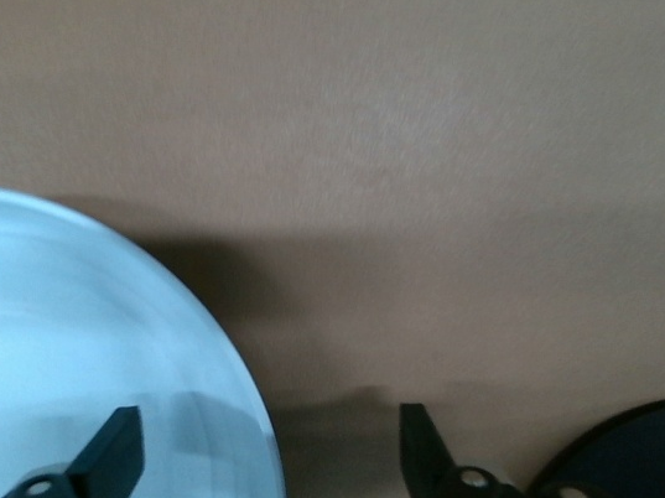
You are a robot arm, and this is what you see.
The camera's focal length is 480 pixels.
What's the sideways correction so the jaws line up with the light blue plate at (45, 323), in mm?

76 mm left

